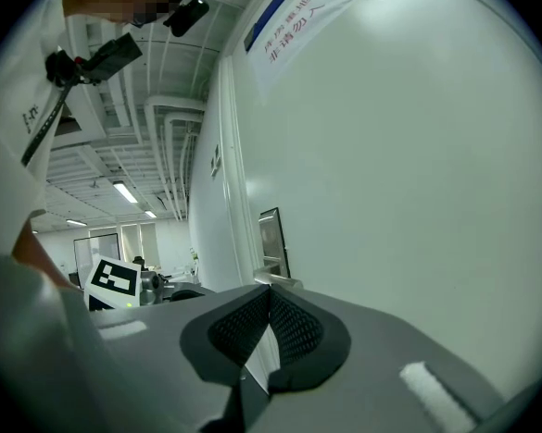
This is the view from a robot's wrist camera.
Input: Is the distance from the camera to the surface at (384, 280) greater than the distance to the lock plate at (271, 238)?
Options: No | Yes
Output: No
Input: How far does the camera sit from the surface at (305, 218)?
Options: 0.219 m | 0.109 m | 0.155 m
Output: 0.219 m
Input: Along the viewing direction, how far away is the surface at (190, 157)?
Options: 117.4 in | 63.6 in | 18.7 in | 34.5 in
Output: 63.6 in
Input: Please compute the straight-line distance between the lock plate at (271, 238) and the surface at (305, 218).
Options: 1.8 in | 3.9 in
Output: 3.9 in
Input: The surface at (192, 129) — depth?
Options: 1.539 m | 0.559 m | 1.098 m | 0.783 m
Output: 1.098 m
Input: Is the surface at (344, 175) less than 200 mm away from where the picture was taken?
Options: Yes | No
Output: Yes
